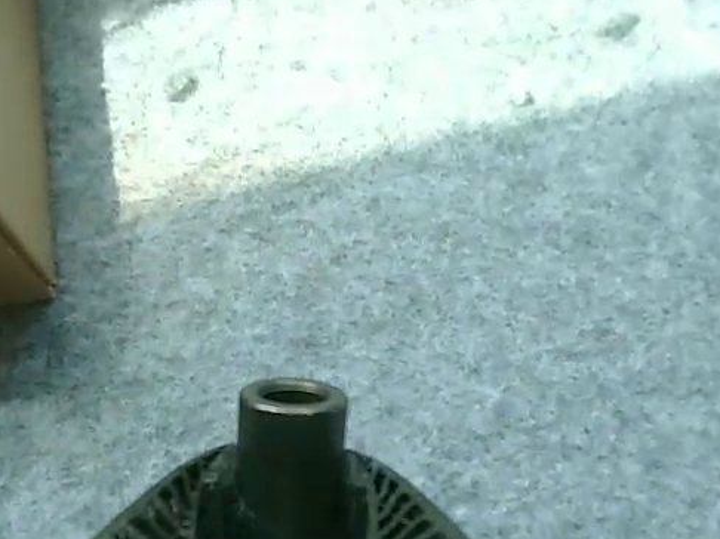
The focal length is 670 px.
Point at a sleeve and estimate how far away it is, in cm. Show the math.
Location: (292, 428)
Edges: (237, 490), (347, 490)
Apparent size = 347 - 237 = 110 px
Real size ≈ 1.8 cm
Depth = focal length × real size / apparent size = 670 × 1.8 / 110 = 11.0 cm
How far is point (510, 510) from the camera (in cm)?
16.0
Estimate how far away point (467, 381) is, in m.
0.172
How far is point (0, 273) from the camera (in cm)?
16.6
